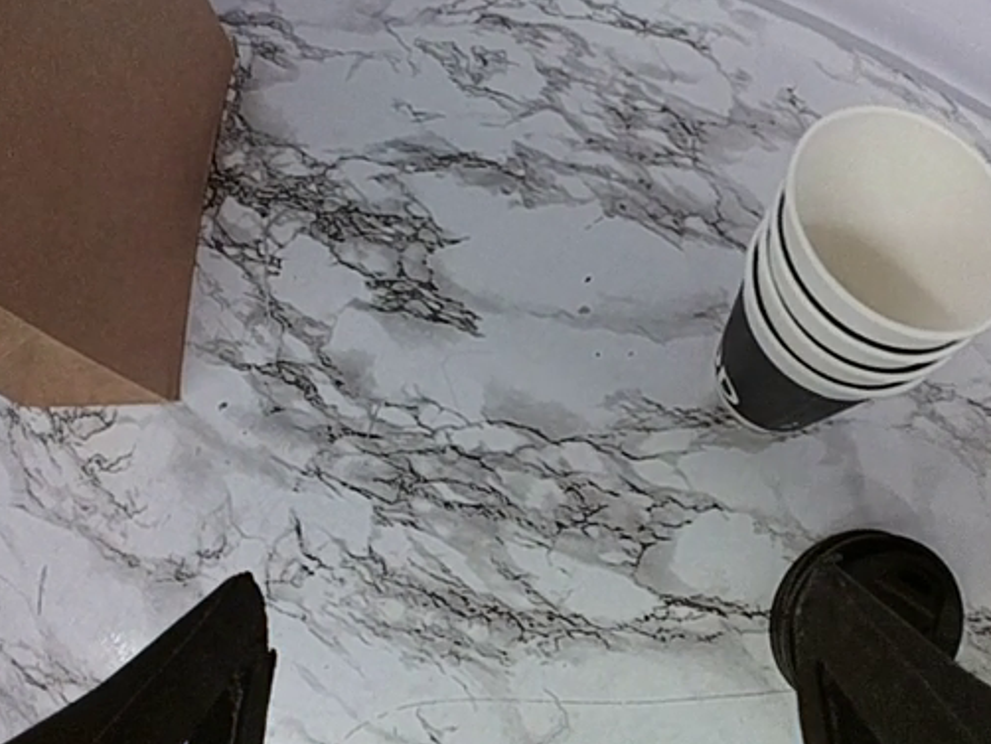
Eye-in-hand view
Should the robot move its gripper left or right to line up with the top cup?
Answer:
right
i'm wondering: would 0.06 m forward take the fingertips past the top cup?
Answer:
nope
